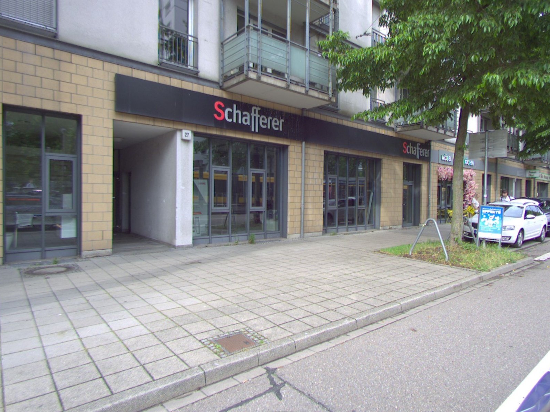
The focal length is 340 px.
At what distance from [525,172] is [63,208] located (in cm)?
3095

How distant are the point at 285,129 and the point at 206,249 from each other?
4.39 meters

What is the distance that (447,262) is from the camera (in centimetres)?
760

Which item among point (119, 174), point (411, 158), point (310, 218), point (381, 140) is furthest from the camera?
point (411, 158)

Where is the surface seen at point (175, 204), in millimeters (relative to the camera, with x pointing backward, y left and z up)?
(-8907, 2578, 50)

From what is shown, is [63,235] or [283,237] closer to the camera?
[63,235]

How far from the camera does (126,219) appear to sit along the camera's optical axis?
12781 millimetres

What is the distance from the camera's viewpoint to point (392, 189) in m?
14.8

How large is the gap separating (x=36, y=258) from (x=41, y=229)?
1887mm

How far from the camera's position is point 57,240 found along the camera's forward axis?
8.97 m

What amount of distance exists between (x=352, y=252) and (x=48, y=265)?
6588 millimetres

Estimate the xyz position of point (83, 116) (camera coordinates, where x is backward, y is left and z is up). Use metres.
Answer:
(-7.36, 4.07, 1.84)

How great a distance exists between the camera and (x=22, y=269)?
6.37 m

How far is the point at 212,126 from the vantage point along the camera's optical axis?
365 inches

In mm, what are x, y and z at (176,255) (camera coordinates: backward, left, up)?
(-8000, 2284, -1103)

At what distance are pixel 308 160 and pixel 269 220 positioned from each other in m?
3.30

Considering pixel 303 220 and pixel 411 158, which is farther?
pixel 411 158

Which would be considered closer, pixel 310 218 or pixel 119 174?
pixel 310 218

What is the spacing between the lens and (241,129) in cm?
965

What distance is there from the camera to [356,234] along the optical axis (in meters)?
12.5

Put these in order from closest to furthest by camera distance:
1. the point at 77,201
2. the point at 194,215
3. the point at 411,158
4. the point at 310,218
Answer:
the point at 77,201, the point at 194,215, the point at 310,218, the point at 411,158

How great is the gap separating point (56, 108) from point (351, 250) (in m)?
7.42

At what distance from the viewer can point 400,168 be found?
15212 mm
